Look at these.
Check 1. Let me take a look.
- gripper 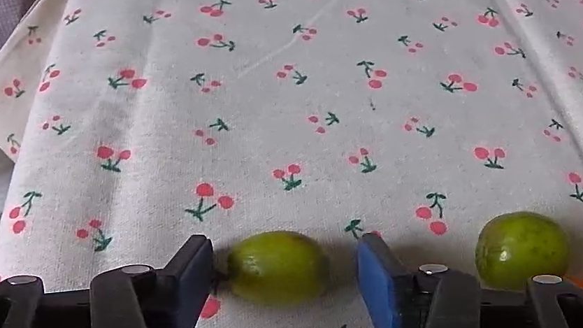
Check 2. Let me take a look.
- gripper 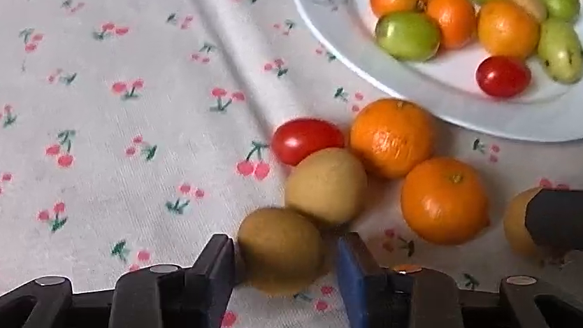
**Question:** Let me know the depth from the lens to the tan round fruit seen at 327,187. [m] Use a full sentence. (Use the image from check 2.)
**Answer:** The z-distance from the camera to the tan round fruit seen at 327,187 is 0.171 meters.

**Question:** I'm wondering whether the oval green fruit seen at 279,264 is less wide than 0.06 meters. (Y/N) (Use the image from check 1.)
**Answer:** Y.

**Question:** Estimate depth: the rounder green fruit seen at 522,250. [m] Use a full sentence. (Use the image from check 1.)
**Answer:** Along the camera's viewing axis, the rounder green fruit seen at 522,250 is 0.152 meters out.

